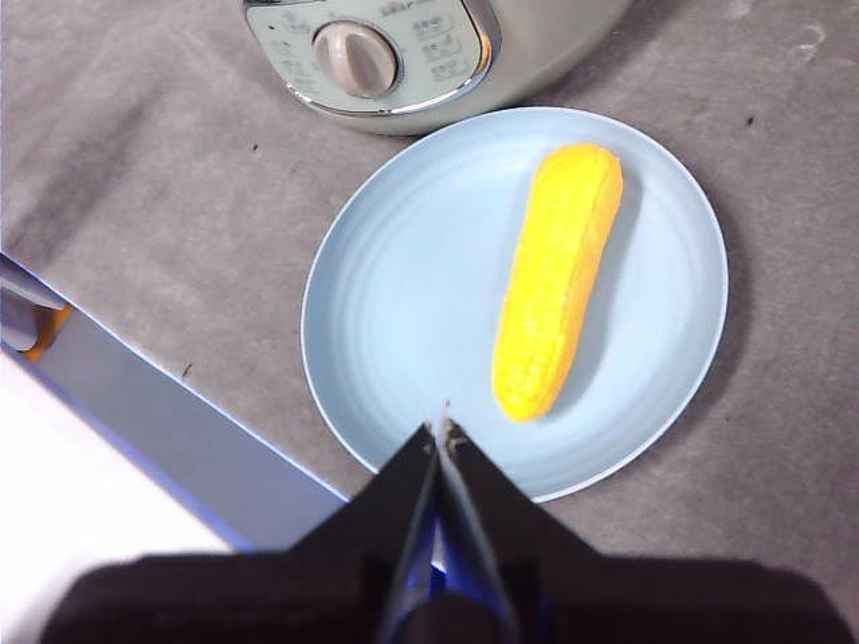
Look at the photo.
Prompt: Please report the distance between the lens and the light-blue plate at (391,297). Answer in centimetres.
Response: 32.2 centimetres

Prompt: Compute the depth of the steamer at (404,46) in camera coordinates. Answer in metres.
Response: 0.275 metres

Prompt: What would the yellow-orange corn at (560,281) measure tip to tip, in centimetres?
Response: 12.9 centimetres

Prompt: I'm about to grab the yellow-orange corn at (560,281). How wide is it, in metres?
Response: 0.037 metres

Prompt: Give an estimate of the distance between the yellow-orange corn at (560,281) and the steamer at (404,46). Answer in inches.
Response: 5.0 inches

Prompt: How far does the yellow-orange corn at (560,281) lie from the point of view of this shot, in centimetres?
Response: 25.5 centimetres

